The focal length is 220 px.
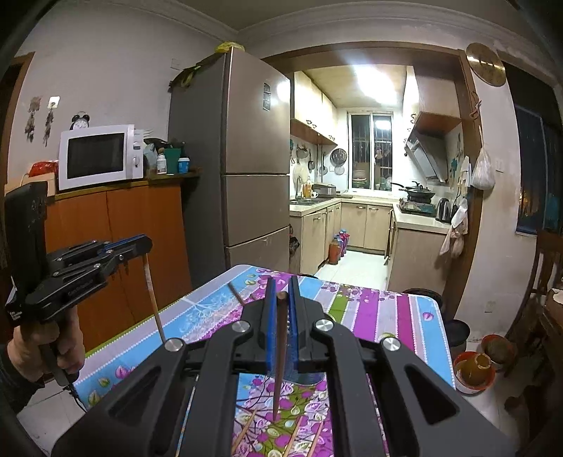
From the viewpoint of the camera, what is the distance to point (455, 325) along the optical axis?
1.057 m

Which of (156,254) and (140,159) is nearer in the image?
(140,159)

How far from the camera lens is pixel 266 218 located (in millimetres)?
1241

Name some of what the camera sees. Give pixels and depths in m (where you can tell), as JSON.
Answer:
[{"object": "stick", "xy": [236, 294], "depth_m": 0.647}, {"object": "tall fridge", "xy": [246, 169], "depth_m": 1.043}, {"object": "microwave", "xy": [99, 156]}, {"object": "orange cabinet", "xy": [115, 236]}]

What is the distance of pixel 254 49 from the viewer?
1.374m

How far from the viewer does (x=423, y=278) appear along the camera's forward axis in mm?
1457

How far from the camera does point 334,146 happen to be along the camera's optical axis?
3328 mm

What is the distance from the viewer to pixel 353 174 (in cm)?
345.4

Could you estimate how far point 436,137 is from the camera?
1625 millimetres

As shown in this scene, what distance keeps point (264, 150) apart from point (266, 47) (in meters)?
1.137

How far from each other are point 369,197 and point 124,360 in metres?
3.447

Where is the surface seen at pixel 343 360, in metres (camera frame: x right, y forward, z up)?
(0.020, 0.059, -0.042)

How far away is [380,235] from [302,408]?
9.799 feet

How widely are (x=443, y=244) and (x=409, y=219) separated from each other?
0.407 m

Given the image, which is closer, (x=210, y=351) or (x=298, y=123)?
(x=210, y=351)

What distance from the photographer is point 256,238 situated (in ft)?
3.900

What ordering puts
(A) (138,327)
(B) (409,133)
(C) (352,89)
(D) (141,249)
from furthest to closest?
(C) (352,89) > (B) (409,133) > (A) (138,327) > (D) (141,249)

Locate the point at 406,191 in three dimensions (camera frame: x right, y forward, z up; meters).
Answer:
(1.306, 1.980, 0.437)
